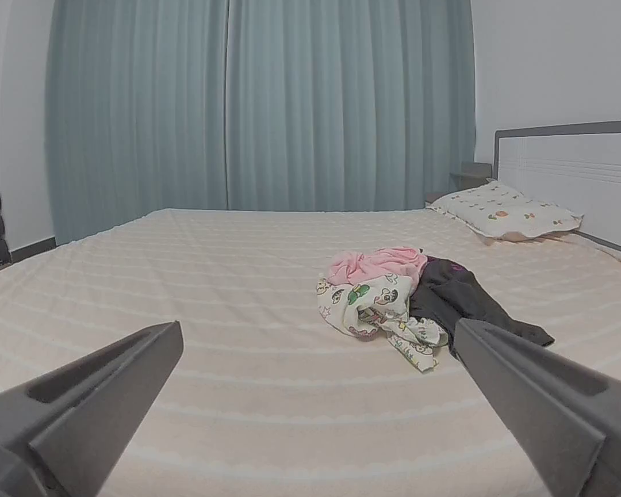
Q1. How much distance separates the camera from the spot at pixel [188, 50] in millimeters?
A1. Maybe 1647 mm.

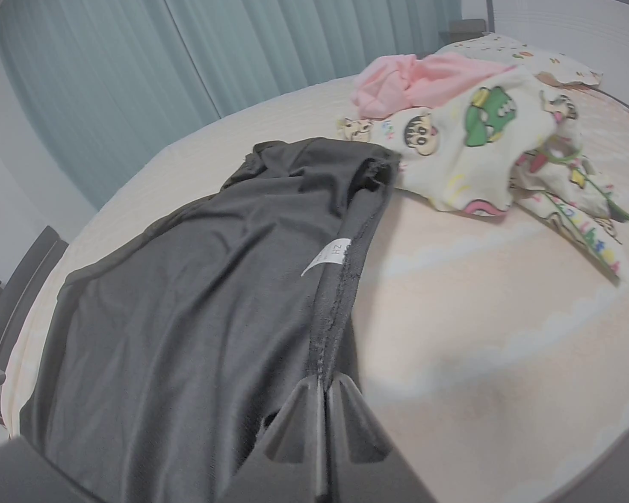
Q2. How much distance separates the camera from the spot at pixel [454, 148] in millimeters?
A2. Maybe 141 mm.

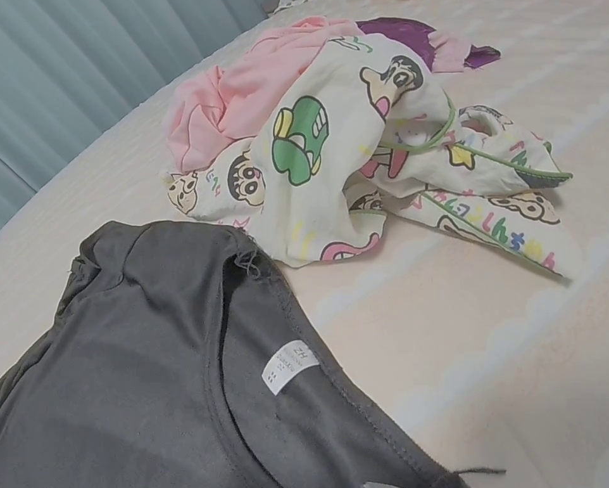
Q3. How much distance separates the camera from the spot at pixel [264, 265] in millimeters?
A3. Maybe 221 mm.

